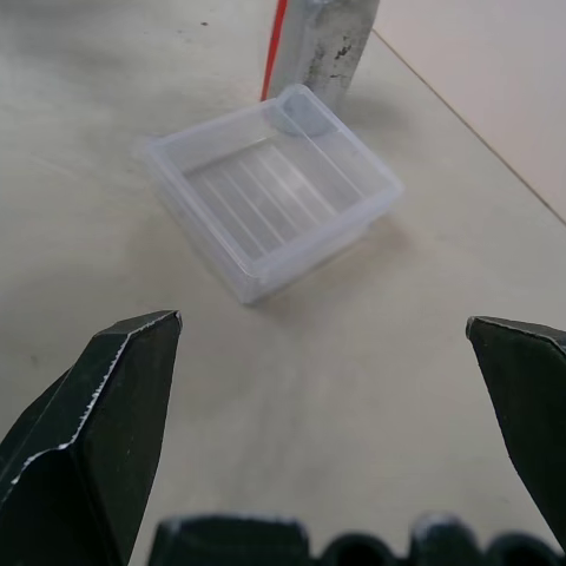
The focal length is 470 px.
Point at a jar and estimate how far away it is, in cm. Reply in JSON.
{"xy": [326, 46], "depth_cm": 25.4}
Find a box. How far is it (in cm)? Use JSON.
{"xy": [270, 199], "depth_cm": 26.8}
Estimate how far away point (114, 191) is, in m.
0.25
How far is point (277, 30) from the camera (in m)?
0.26
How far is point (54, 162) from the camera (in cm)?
25.0
